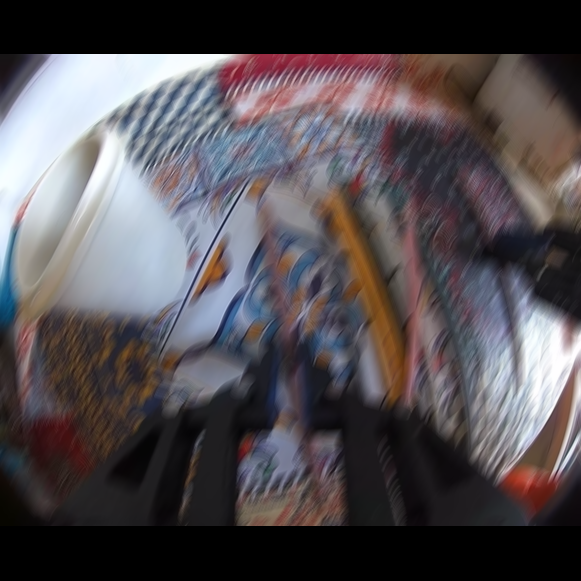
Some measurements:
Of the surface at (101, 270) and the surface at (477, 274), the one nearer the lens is the surface at (101, 270).
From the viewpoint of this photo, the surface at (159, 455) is 0.041m away.
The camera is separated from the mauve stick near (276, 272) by 0.132m.
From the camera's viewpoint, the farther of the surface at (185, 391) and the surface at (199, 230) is the surface at (199, 230).
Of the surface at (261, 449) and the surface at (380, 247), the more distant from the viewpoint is the surface at (380, 247).
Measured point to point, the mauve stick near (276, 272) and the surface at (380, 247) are 0.072m apart.
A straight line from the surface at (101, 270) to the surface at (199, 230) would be 0.085m long.
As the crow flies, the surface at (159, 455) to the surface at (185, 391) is 0.086m.
